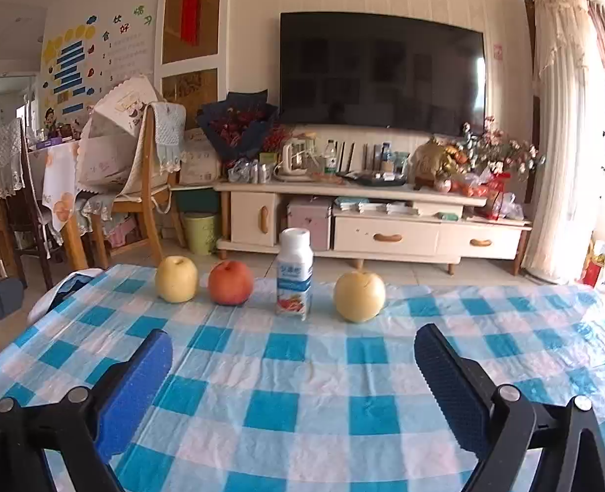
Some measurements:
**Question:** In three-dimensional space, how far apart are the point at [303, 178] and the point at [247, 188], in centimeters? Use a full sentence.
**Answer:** The segment joining the point at [303, 178] and the point at [247, 188] has a length of 29.7 cm.

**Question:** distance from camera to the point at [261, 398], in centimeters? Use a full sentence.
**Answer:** Seen from the camera, the point at [261, 398] lies at a depth of 31.5 cm.

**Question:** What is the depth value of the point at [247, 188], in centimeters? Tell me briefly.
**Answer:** The point at [247, 188] sits 151.9 cm from the camera.

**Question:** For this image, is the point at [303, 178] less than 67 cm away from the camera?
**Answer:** no

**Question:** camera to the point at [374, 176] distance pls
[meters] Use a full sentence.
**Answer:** The point at [374, 176] lies at roughly 1.531 m from the camera.

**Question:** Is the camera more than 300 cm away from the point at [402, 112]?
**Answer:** no

